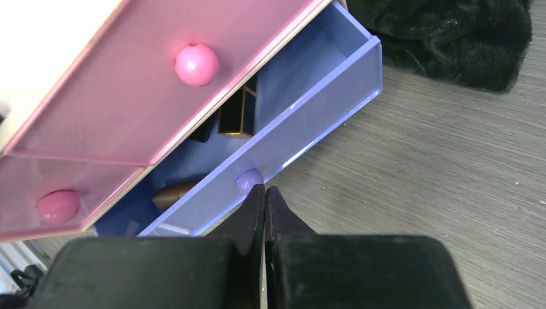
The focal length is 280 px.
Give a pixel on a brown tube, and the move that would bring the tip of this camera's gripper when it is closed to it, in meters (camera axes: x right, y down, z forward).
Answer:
[173,191], offset (-0.074, 0.009, 0.074)

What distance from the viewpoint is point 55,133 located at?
0.384ft

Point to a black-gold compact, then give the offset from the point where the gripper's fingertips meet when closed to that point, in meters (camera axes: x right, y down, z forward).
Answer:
[237, 111], offset (-0.021, -0.052, 0.055)

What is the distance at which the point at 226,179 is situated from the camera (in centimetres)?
17.1

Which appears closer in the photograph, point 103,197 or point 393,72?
point 103,197

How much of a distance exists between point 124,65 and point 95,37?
1.6 centimetres

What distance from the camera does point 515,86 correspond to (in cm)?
23.8

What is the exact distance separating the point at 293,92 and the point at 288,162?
5.2 centimetres

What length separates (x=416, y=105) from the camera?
0.267m

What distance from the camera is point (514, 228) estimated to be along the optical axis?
0.228m

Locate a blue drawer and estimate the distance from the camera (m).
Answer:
(302, 138), 0.179 m

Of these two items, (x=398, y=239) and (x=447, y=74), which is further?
(x=447, y=74)

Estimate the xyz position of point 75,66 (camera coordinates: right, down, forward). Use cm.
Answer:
(-7.0, -3.3, 9.9)

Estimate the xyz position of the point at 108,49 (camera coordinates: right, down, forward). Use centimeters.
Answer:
(-5.9, -4.0, 10.1)

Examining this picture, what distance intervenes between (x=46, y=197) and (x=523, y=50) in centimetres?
35.0

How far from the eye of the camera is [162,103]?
5.43 inches

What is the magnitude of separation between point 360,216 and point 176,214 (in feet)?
0.594

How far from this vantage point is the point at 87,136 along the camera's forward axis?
128mm

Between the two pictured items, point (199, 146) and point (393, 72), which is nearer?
point (199, 146)

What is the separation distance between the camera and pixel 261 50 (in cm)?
14.6
